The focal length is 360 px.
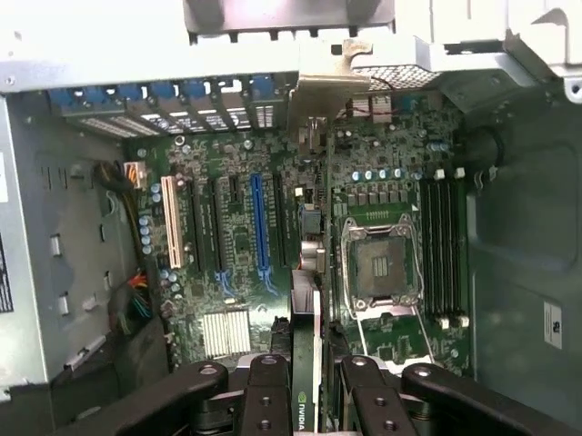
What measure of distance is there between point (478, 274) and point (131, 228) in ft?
1.114

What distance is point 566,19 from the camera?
20.1cm

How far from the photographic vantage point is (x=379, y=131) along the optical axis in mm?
348

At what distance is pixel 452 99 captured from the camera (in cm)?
29.7

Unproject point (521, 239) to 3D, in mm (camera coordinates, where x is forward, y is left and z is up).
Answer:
(280, -182, -14)

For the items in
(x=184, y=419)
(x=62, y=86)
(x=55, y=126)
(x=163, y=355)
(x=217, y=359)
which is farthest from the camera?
(x=217, y=359)

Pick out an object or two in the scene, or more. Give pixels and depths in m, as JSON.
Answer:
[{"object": "gpu", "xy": [306, 308], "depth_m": 0.135}, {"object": "motherboard", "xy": [382, 195], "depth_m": 0.347}]

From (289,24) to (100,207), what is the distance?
24.6 cm

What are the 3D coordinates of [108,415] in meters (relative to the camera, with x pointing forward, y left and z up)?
(0.077, 0.040, -0.042)

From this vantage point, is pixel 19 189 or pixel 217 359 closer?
pixel 19 189

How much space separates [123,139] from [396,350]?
1.109 ft

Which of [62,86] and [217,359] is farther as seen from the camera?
[217,359]

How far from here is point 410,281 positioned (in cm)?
36.1

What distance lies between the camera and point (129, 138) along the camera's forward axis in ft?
1.074

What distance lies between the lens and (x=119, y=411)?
0.079 meters

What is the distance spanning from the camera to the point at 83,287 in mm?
253

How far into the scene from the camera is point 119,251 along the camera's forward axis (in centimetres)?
31.5

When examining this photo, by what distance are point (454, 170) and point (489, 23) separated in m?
0.161
